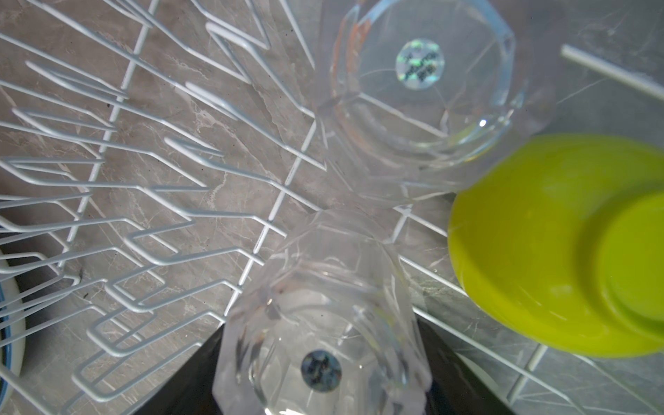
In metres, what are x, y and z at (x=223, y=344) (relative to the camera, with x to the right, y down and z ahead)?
(-0.034, 0.040, 0.073)

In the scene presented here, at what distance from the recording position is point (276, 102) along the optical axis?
183 mm

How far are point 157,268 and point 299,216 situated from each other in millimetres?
136

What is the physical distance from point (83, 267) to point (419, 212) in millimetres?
304

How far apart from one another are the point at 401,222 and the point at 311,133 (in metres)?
0.094

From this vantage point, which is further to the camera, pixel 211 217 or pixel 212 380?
pixel 211 217

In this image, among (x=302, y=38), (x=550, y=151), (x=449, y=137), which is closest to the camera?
(x=449, y=137)

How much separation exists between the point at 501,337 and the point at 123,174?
13.02 inches

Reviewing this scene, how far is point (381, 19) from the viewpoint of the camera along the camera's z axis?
0.067 m

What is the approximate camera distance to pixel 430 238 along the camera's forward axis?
0.179 meters

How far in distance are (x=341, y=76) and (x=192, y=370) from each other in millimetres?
93

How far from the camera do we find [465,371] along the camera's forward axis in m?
0.070

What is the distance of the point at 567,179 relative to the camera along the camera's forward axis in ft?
0.339

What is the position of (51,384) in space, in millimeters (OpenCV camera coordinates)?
(-275, 163, 226)

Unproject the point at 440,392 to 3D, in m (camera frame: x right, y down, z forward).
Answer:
(0.032, 0.051, 0.073)

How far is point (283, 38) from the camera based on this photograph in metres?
0.179

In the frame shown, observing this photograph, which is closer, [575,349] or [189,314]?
[575,349]

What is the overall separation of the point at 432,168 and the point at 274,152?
142mm

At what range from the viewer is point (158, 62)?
191 millimetres

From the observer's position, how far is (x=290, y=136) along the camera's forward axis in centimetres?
18.4

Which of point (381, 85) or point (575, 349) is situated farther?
point (575, 349)

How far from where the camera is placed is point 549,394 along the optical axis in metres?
0.179

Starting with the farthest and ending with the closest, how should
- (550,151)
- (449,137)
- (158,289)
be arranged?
(158,289) > (550,151) > (449,137)
